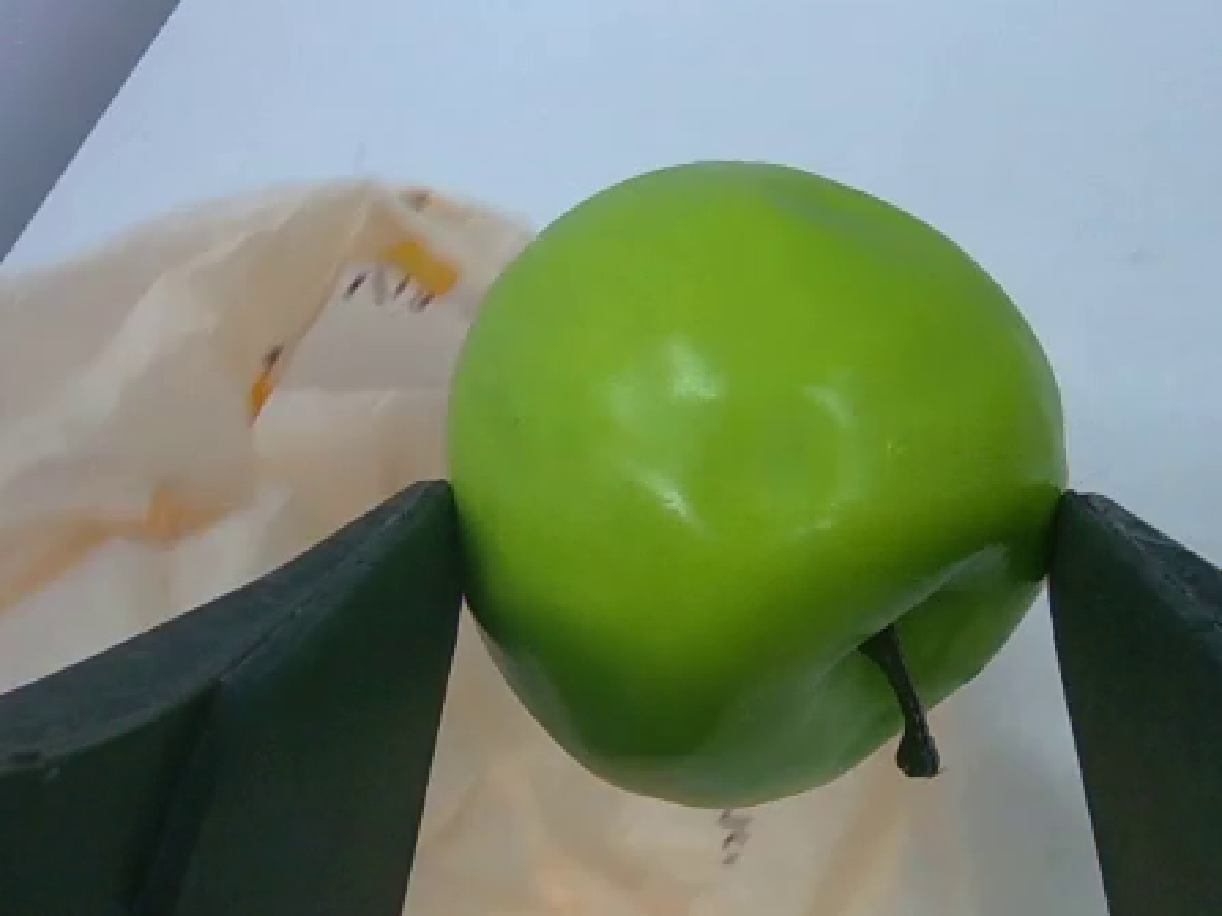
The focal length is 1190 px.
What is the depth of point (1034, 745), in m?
0.359
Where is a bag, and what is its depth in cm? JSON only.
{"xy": [138, 419], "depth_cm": 24.6}
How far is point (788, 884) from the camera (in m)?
0.298
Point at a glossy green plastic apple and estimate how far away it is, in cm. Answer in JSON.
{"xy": [758, 468], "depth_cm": 12.1}
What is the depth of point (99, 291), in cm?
24.5
